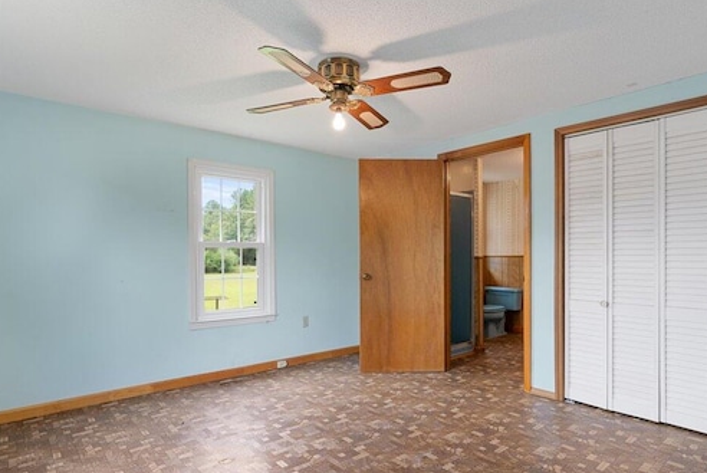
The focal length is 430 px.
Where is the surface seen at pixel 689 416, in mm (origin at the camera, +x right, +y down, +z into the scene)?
(2215, 1189, 2736)

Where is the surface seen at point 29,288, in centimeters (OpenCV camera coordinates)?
(-239, 39, 315)

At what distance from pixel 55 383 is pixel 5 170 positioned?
1613mm

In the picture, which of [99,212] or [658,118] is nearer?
[658,118]

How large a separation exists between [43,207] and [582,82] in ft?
13.1

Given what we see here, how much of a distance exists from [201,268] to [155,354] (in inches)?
33.7

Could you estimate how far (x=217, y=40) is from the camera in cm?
236

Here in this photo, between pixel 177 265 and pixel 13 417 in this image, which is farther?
pixel 177 265

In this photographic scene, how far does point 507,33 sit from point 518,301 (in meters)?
4.65

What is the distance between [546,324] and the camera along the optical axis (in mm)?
3500

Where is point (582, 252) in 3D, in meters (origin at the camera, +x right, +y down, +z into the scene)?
(1.81, 0.13, 3.33)

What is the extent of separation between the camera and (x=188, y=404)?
3.38 metres

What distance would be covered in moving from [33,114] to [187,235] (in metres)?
1.42

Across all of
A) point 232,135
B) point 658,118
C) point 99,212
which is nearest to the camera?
point 658,118

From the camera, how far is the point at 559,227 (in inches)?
135

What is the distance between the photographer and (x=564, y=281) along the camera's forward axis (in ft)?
11.2

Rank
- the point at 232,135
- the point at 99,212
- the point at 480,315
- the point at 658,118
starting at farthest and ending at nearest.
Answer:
the point at 480,315 → the point at 232,135 → the point at 99,212 → the point at 658,118

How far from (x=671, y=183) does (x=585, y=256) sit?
76 centimetres

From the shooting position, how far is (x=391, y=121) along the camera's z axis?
376 cm

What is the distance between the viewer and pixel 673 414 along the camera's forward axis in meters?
2.81

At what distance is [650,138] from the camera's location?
299 centimetres

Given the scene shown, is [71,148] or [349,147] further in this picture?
[349,147]

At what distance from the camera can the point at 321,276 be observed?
4922 mm
